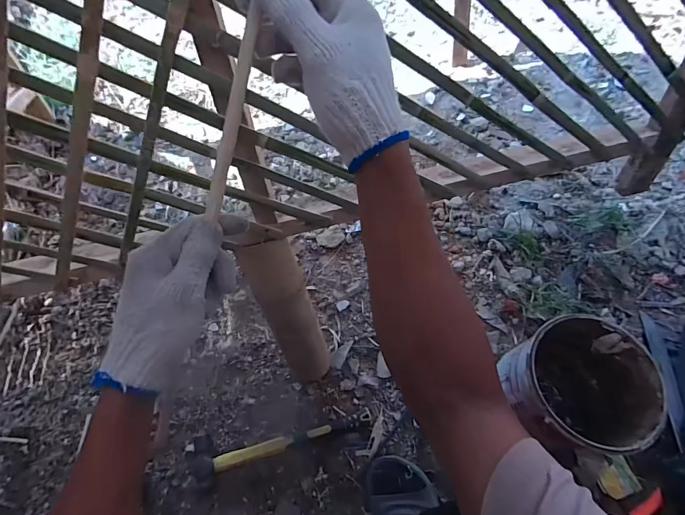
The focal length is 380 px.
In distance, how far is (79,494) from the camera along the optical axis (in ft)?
0.91

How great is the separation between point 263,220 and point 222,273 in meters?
0.17

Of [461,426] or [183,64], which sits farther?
[183,64]

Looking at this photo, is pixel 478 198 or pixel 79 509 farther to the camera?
pixel 478 198

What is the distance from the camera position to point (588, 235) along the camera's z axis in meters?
0.82

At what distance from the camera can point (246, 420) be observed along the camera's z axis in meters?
0.70

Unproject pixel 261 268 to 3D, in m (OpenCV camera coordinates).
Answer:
(-0.115, 0.016, 0.533)

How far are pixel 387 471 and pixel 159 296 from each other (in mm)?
521

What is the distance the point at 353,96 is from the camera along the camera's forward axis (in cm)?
25.9

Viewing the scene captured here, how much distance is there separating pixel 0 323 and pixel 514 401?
1.04 m

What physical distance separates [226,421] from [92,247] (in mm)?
398

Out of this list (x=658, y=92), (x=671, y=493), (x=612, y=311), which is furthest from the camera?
(x=612, y=311)

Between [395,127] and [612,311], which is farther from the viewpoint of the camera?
[612,311]

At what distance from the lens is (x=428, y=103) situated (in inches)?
39.56

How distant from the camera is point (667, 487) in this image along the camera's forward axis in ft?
1.91

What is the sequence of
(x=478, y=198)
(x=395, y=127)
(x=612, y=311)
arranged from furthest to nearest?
(x=478, y=198) → (x=612, y=311) → (x=395, y=127)

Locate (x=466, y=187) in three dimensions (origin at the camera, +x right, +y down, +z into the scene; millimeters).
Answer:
(176, -99, 535)

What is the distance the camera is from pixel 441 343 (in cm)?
30.7

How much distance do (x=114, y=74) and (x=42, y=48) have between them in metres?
0.06

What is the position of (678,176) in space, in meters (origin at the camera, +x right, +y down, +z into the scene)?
(0.798, -0.192, 0.894)

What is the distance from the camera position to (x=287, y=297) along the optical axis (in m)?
0.57

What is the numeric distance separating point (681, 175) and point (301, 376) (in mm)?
991

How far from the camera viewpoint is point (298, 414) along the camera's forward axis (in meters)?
0.70
